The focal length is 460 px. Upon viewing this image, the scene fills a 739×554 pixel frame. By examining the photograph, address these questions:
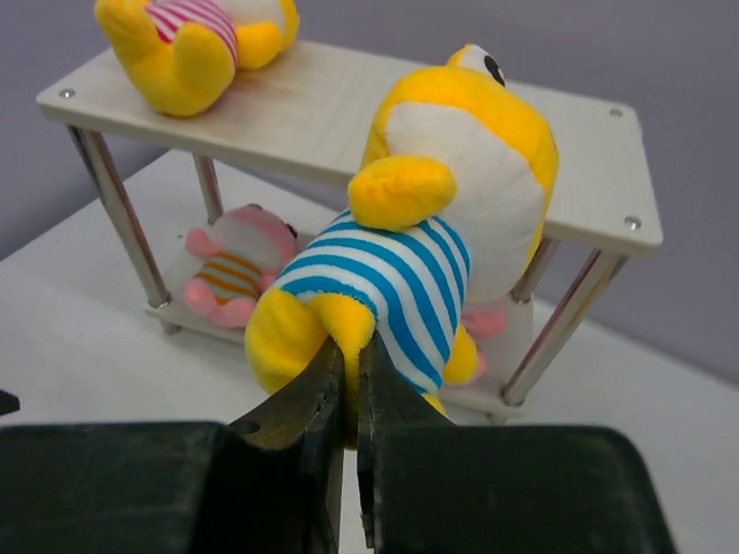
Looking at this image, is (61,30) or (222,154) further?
(61,30)

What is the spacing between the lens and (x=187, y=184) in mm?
823

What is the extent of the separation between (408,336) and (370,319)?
0.075 feet

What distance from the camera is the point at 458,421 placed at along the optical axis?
22.73 inches

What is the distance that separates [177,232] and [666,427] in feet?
2.535

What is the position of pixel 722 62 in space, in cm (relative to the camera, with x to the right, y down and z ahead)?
(32.6, -20.2, 42.0)

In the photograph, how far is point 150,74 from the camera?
1.057 feet

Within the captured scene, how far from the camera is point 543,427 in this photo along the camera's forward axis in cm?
3.4

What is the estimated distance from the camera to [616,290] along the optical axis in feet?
2.142

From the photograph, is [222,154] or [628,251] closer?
[628,251]

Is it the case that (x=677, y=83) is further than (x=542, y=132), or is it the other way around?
(x=677, y=83)

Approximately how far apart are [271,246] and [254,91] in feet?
0.708

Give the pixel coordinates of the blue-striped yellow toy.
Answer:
(439, 231)

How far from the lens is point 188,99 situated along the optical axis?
341 millimetres

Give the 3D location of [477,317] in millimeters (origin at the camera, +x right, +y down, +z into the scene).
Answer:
(121, 43, 522)

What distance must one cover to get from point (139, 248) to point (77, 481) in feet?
1.726

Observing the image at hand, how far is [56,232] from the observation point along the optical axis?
727 mm

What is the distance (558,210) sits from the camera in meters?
0.317
